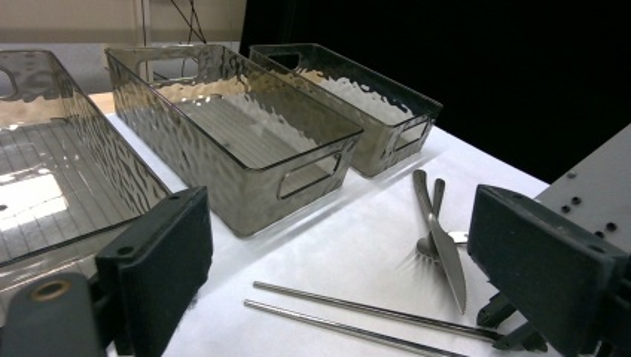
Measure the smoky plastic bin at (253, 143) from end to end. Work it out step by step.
Actual span ≈ 27.1 cm
Edge pixels: (110, 68), (322, 195)
Span in pixels = √((322 − 110)² + (195 − 68)²) = 247 px
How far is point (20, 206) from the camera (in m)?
0.255
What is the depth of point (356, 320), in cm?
24.6
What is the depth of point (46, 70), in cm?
31.5
